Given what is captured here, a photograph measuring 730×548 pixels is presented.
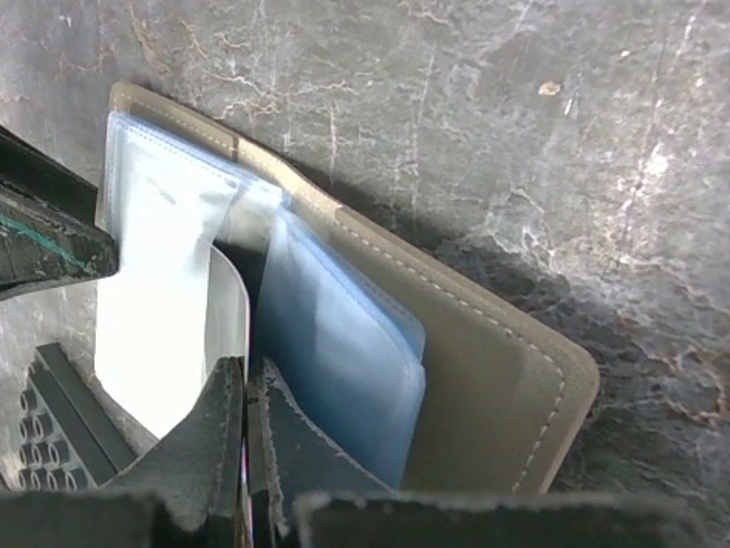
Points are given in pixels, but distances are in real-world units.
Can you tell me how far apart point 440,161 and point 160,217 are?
0.294ft

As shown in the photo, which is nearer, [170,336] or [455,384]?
[455,384]

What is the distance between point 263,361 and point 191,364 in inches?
1.99

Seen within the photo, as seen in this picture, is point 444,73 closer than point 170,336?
Yes

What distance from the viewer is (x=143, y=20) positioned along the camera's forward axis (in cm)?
18.6

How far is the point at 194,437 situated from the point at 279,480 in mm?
20

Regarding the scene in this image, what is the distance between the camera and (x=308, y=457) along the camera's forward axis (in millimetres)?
89

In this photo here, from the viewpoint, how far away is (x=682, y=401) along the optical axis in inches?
4.14

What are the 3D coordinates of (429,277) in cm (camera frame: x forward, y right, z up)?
(12.8, 1.1, -0.1)

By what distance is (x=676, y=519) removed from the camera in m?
0.037

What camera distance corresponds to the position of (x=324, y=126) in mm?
144

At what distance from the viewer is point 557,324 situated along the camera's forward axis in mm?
116

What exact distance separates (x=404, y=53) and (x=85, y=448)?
18.8 centimetres

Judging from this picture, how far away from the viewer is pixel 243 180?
159 millimetres

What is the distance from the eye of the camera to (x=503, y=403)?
120 millimetres

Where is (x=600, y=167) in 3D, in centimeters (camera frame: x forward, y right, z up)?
(10.8, 3.5, 1.6)

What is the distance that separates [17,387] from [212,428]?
290 mm

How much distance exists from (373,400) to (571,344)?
1.50 inches

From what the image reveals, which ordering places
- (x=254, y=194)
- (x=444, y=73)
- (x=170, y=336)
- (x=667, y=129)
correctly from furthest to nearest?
(x=170, y=336) > (x=254, y=194) > (x=444, y=73) > (x=667, y=129)

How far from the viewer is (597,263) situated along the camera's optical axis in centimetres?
11.0

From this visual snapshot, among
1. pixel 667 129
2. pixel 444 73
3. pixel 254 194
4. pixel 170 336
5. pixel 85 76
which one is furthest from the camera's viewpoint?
pixel 85 76

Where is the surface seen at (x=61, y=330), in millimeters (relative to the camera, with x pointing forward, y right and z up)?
(272, -131, -24)
